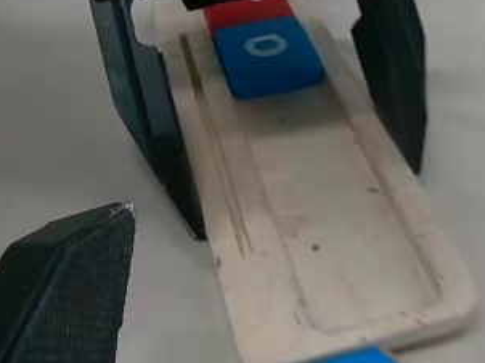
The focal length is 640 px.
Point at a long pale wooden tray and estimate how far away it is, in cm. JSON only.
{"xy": [336, 257], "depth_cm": 17.3}
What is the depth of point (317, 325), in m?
0.16
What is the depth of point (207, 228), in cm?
17.7
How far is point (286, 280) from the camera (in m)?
0.17
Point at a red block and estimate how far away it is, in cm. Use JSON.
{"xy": [246, 13], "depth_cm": 24.0}
